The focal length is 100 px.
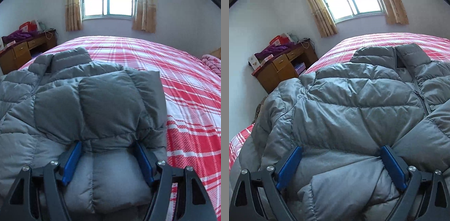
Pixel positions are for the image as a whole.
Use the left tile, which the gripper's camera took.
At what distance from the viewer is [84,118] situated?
11.2 cm

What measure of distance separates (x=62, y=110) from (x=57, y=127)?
0.02 meters

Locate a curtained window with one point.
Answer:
(108, 8)

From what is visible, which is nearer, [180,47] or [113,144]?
[113,144]

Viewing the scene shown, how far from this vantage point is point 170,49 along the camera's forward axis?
693 mm

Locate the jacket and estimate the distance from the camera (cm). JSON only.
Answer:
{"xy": [59, 101], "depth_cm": 11.7}

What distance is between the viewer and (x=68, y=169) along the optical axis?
68 millimetres

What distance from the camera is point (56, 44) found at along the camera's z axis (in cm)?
165.3

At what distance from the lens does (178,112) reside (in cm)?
15.8

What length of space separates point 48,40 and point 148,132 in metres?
2.22

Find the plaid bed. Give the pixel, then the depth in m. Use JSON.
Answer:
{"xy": [195, 101], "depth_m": 0.187}

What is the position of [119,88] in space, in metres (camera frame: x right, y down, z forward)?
(0.011, -0.027, 0.125)

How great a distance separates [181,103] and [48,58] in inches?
13.61

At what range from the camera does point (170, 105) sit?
0.17 metres

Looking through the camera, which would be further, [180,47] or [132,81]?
[180,47]

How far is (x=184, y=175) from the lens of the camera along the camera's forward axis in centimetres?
5.3

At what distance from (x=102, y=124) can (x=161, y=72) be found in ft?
0.86

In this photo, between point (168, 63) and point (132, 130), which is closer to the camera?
point (132, 130)

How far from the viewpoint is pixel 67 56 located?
22.8cm

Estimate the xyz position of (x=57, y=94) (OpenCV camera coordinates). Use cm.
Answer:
(-6.7, -2.0, 12.1)
